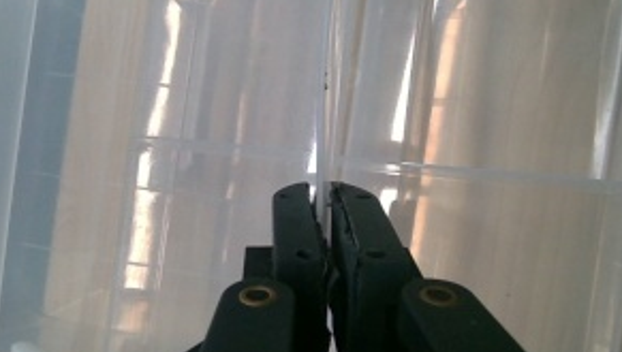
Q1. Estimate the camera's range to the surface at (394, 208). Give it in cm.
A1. 28.9 cm

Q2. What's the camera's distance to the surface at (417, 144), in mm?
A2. 288 mm

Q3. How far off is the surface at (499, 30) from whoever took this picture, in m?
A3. 0.275 m

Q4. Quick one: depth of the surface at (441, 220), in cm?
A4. 27.8 cm

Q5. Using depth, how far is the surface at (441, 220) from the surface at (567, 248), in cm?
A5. 6.5 cm

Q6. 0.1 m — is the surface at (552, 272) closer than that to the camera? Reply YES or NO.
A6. NO

